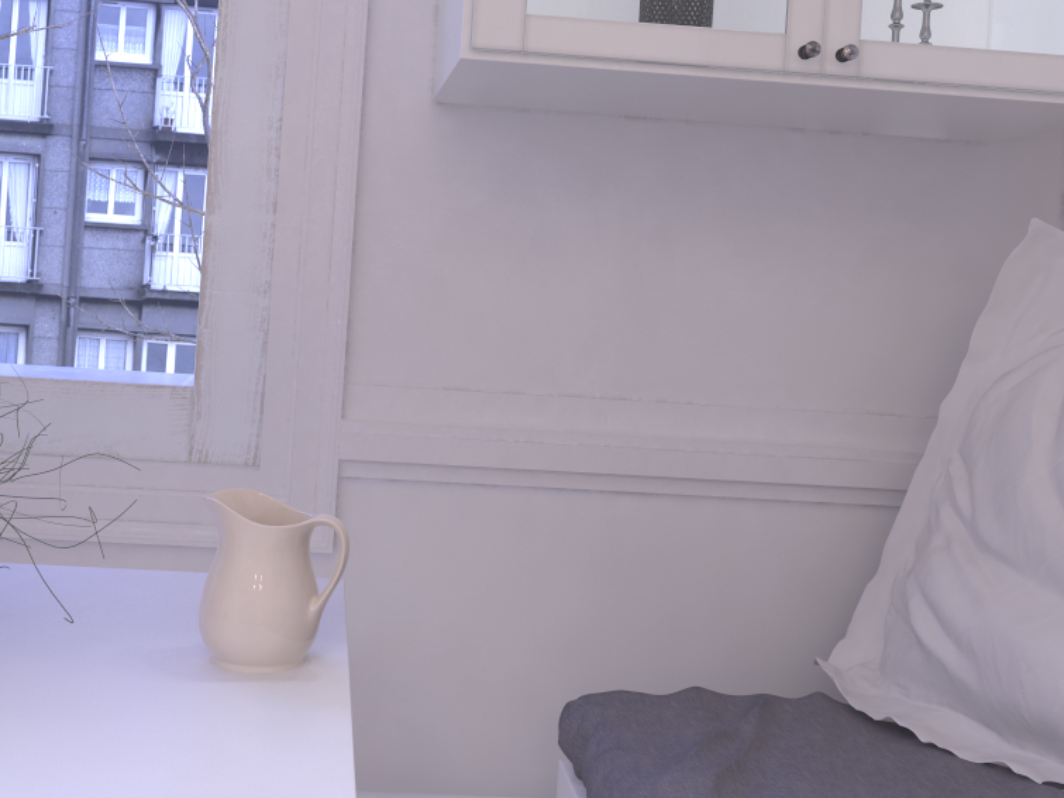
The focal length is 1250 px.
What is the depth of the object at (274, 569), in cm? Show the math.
Endpoints: (252, 489), (252, 672)
Physical span ≈ 17.3 cm
Apparent span = 672 - 489 = 183 px
Distance = focal length * physical span / apparent span = 1250 * 17.3 / 183 = 118.2 cm
